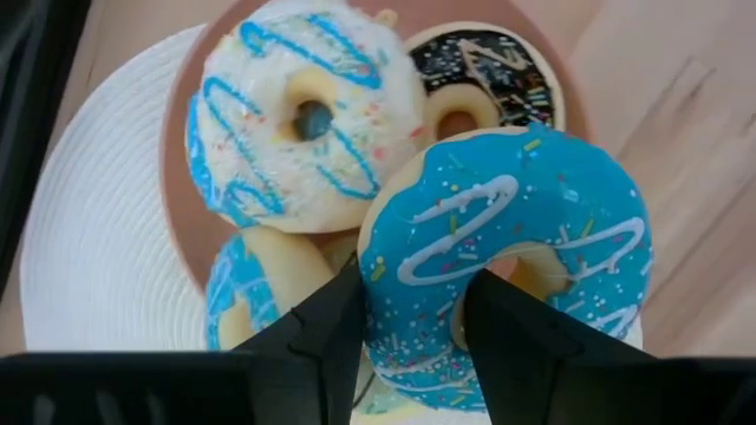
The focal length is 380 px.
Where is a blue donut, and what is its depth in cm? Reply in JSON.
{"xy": [508, 189], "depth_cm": 7.8}
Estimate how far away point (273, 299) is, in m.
0.126
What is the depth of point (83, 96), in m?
0.208
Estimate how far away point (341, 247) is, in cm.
13.9
